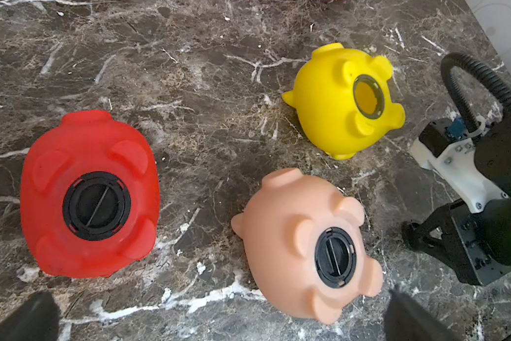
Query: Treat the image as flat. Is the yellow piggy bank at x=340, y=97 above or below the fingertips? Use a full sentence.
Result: The yellow piggy bank at x=340, y=97 appears above the fingertips in the image.
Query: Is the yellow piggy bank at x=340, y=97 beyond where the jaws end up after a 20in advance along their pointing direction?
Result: No.
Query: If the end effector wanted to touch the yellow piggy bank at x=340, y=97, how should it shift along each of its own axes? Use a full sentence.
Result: Using the gripper's own axes, the move from the fingertips to the yellow piggy bank at x=340, y=97 is 12.4cm right, 4.1cm down and 25.2cm forward.
